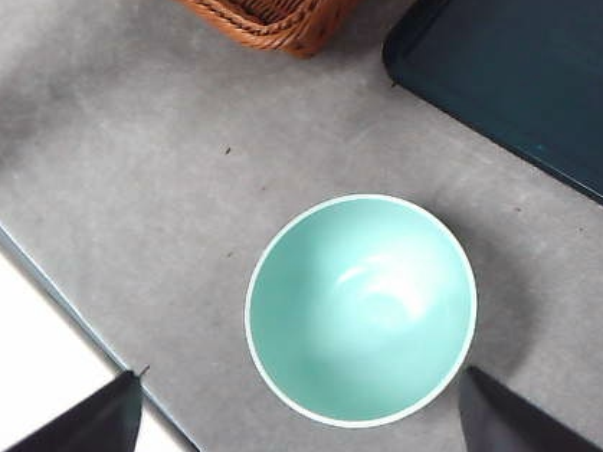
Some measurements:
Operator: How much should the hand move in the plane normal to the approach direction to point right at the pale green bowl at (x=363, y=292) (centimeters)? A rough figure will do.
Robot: Right: 4 centimeters, down: 10 centimeters
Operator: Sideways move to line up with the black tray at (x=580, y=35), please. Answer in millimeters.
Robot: Right: 170 millimeters
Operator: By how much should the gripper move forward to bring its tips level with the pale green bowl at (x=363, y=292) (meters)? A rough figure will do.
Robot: Around 0.24 meters
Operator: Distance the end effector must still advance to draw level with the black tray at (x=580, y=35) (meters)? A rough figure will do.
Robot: Around 0.31 meters
